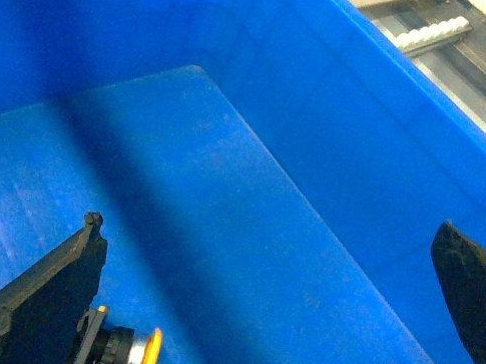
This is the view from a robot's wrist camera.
Input: Current distance from fingertips to the yellow button at pixel [131, 350] in mm?
Output: 172 mm
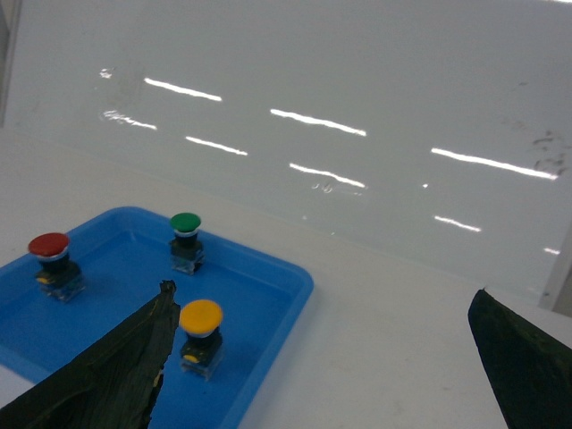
Input: Current distance from fingertips to the yellow button at pixel [200, 336] in mm?
Output: 243 mm
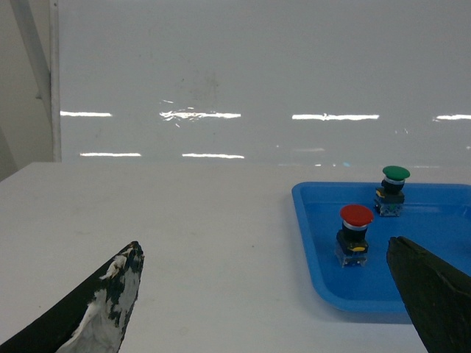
Input: Current distance from fingertips to the red button at pixel [354, 233] in mm?
Output: 281 mm
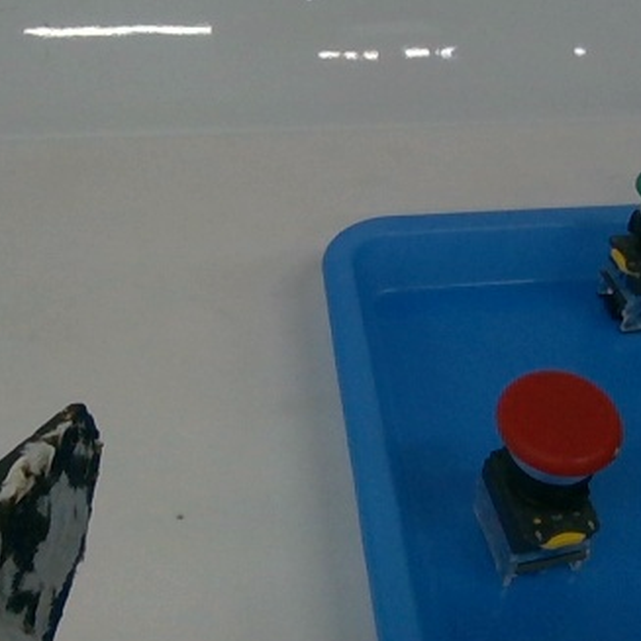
Input: Current distance from fingertips to the red button in mm?
Output: 149 mm
